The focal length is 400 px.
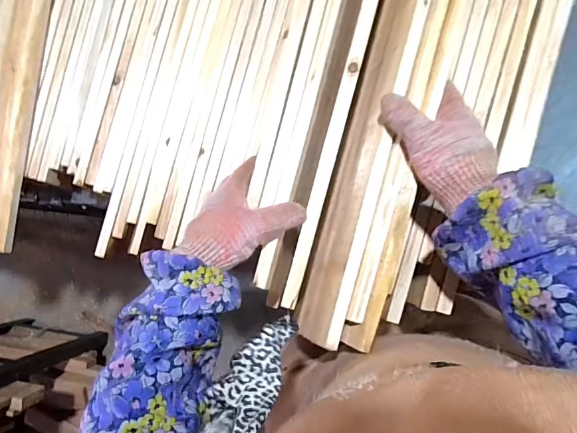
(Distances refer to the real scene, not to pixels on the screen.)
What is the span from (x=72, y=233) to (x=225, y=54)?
100.8cm

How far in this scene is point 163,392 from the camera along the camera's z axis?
1.079ft

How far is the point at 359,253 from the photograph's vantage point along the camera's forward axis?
1.427 ft

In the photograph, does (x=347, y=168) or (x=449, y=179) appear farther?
(x=347, y=168)

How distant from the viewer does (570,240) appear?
35.9 cm

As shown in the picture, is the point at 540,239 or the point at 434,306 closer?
the point at 540,239

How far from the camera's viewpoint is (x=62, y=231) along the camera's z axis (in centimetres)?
124.4

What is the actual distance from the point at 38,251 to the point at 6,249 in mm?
866

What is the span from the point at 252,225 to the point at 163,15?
0.343 metres

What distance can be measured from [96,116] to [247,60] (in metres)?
0.222

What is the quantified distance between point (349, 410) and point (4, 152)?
0.545 m

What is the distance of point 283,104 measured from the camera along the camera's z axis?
451 mm

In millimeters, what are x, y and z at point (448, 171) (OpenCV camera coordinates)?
(141, -40, 408)

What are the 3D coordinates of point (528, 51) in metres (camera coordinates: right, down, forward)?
(0.265, -0.186, 0.527)

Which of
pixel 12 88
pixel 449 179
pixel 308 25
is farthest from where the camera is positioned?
pixel 12 88

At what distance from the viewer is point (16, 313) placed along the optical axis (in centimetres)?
126.4

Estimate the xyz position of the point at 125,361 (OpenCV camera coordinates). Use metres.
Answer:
(-0.145, 0.128, 0.331)

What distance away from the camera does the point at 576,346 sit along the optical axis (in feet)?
1.139

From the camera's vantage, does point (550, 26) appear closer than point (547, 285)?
No

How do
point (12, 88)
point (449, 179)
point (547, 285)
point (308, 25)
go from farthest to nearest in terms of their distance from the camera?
point (12, 88)
point (308, 25)
point (449, 179)
point (547, 285)

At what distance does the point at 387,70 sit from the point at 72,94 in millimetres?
409

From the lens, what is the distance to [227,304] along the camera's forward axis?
387 millimetres

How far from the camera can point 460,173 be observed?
405 millimetres
